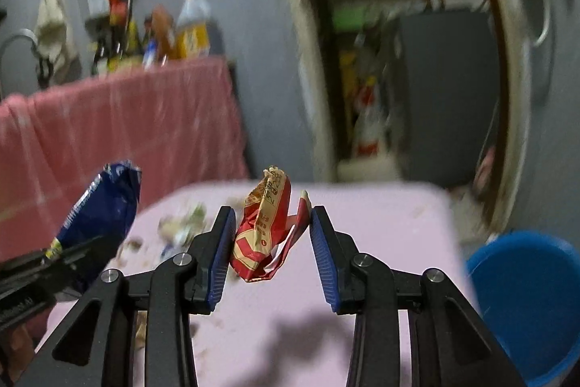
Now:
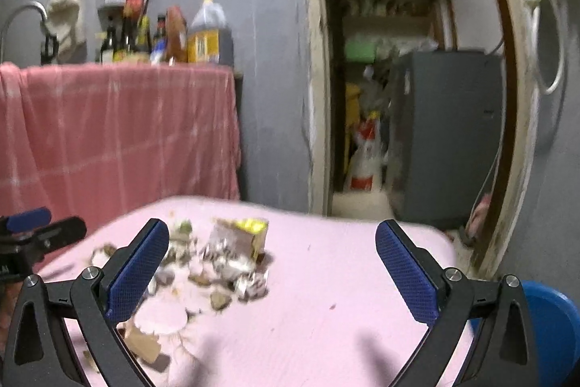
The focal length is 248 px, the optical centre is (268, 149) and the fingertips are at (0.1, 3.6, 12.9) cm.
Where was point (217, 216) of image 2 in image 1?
[229, 195]
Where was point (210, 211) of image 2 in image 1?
[221, 193]
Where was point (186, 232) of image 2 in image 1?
[201, 215]
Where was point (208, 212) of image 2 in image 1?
[219, 194]
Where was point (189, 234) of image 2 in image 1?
[203, 217]
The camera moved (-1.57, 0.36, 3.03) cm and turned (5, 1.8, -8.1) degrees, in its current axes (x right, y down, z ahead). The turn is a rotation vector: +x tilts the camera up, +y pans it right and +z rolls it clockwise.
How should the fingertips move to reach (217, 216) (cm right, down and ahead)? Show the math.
Match in image 1: (229, 195)
Lens distortion: small
Without the rotation = (229, 195) rotated by (-5, -1.8, 8.1) degrees = (212, 211)
Shift in x = 212 - 217 = -5 px, too small to triangulate
Estimated depth: about 34.8 cm
Right of the camera: about -7.4 cm
Down from the camera: about 9.9 cm
Offset = (right, down, depth) - fingertips = (-7.4, 9.9, 34.8) - (0.1, 3.6, 12.9) = (-7.5, 6.3, 21.9) cm
Between the fingers? no
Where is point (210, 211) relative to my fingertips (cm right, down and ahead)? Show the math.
Match in image 1: (221, 193)
Lens distortion: small
Without the rotation = (221, 193) rotated by (-5, -1.8, 8.1) degrees = (205, 208)
Shift in x = 205 - 210 = -5 px, too small to triangulate
Estimated depth: about 36.1 cm
Right of the camera: about -8.7 cm
Down from the camera: about 9.4 cm
Offset = (right, down, depth) - fingertips = (-8.7, 9.4, 36.1) - (0.1, 3.6, 12.9) = (-8.8, 5.8, 23.2) cm
Between the fingers? no
